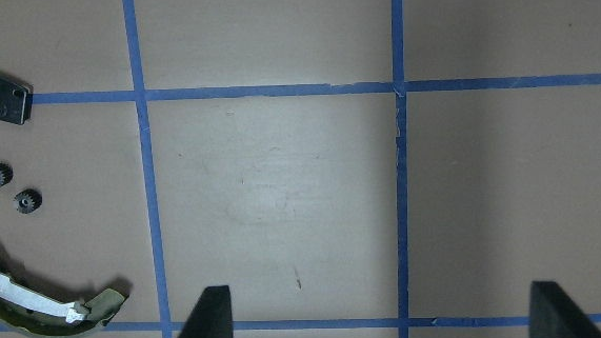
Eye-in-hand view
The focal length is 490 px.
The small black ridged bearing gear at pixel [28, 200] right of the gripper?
nope
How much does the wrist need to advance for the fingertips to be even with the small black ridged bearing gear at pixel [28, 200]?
approximately 30.2cm
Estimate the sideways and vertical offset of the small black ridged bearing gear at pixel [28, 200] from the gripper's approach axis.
31.1cm left / 5.3cm down
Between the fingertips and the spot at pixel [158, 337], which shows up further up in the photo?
the fingertips
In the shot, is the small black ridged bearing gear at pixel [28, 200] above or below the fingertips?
above
